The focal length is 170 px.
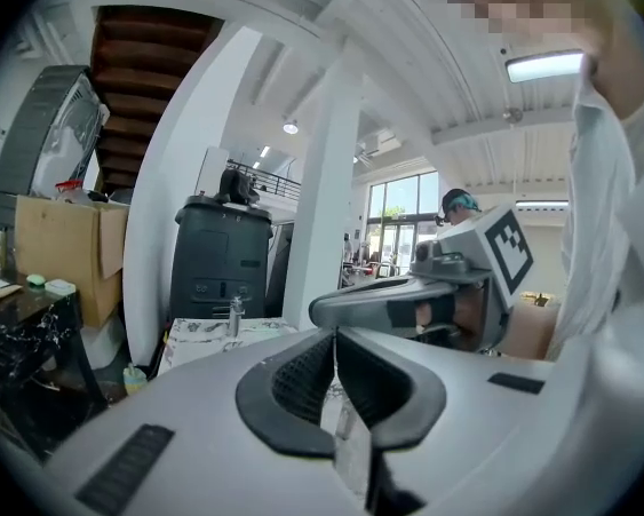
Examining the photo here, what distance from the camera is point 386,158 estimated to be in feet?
18.779

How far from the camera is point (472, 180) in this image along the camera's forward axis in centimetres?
250.1

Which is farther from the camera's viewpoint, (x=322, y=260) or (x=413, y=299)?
(x=322, y=260)

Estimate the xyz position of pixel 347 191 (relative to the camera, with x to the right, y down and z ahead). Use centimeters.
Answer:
(14.0, -37.4, 91.5)

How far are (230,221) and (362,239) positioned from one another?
21.762 ft

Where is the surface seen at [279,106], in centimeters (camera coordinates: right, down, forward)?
(-134.6, -450.9, 403.3)

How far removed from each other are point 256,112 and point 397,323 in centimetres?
632.7

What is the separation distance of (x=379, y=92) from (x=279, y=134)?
4.910m

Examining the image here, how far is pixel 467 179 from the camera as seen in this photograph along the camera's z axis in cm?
254.4

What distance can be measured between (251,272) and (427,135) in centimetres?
248.3

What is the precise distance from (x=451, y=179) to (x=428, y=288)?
136.67 inches

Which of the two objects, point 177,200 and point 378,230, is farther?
point 378,230

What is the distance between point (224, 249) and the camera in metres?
0.887

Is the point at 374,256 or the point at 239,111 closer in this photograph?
the point at 239,111

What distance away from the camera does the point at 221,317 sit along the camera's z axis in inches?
35.22

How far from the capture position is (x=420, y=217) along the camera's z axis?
18.509 feet

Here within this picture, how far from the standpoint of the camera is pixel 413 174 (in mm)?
5793

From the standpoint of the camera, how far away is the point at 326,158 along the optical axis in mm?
820

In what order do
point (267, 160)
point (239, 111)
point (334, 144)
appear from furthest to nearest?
1. point (267, 160)
2. point (239, 111)
3. point (334, 144)

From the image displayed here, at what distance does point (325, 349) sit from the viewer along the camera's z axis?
0.098m

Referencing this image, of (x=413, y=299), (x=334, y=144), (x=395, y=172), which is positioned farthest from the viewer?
(x=395, y=172)

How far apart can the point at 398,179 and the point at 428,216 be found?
2.131 meters

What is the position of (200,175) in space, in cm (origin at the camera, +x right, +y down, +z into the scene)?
(-146.8, -95.8, 170.2)
